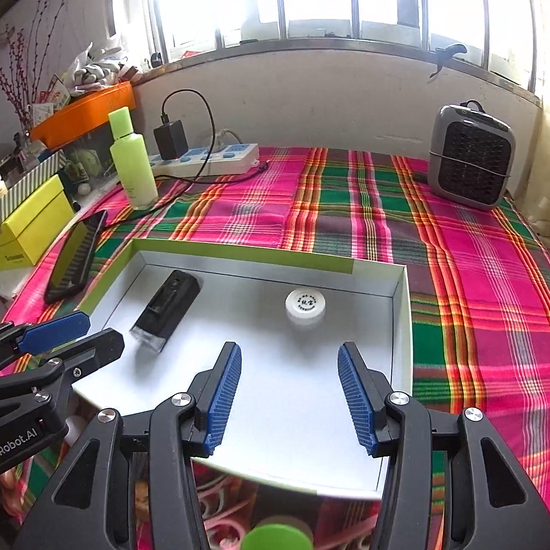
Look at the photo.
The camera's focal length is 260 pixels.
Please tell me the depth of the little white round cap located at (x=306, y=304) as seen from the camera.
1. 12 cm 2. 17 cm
2. 17 cm
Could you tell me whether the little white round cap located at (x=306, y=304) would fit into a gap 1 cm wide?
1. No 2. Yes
1. No
